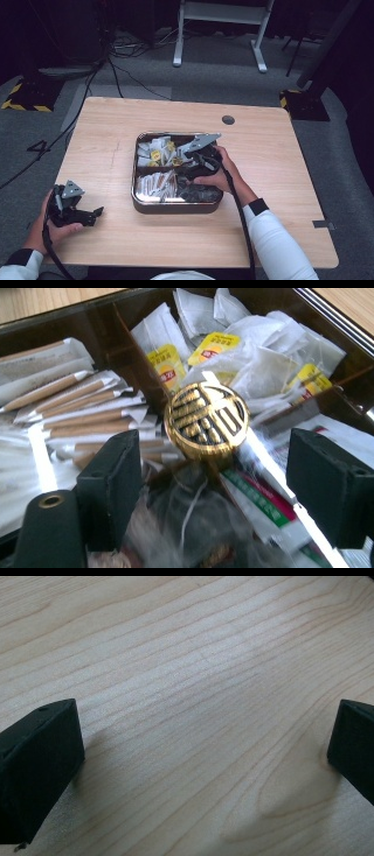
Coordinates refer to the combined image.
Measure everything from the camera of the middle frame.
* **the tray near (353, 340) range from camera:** 16.1 centimeters.
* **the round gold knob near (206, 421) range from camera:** 9.6 centimeters.
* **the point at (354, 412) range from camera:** 17.5 centimeters.
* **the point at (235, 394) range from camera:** 10.0 centimeters.
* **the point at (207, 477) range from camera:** 12.2 centimeters.
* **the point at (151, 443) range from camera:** 12.6 centimeters.
